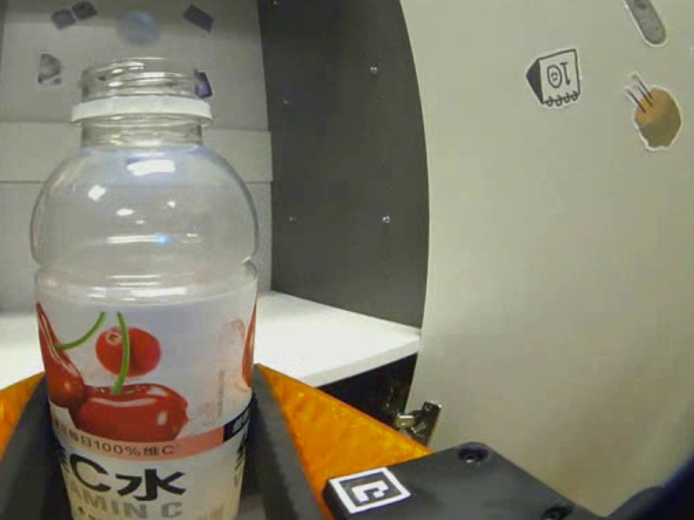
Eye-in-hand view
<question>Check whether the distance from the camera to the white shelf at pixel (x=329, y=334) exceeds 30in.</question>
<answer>No</answer>
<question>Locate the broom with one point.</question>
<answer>I can't see the broom here.</answer>
